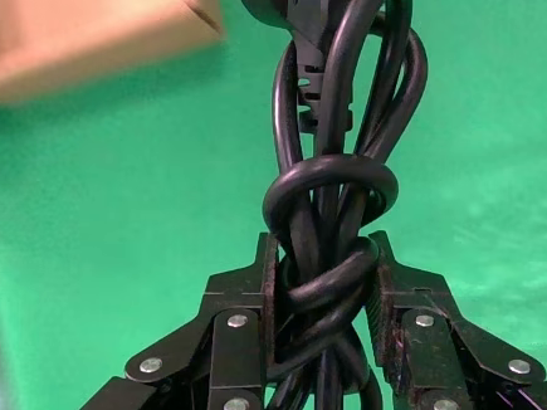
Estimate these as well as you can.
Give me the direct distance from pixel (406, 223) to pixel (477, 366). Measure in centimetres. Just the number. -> 23.5
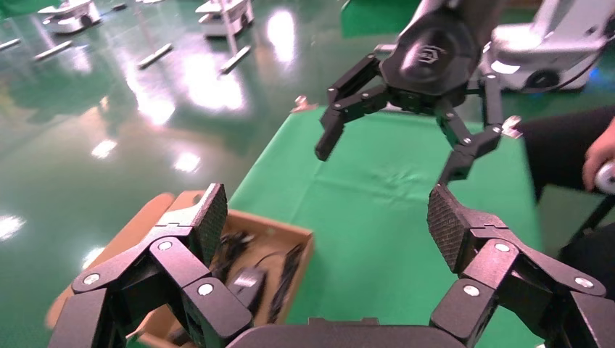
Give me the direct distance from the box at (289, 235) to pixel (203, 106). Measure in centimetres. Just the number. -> 212.7
